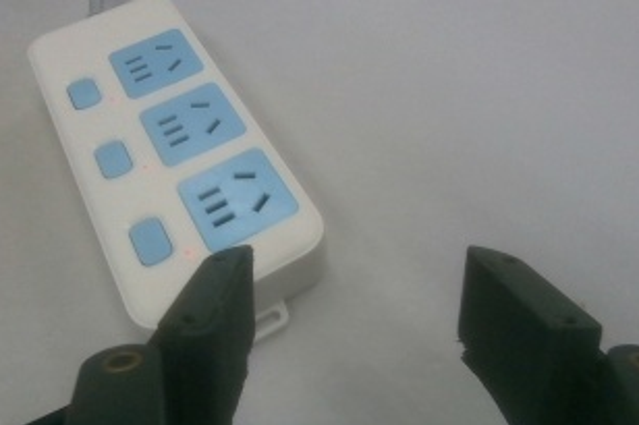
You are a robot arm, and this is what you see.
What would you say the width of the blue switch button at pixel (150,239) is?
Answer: 0.011m
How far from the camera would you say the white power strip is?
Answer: 0.162m
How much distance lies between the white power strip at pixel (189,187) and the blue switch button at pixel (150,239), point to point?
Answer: 0.023m
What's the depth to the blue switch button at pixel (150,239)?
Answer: 0.153m
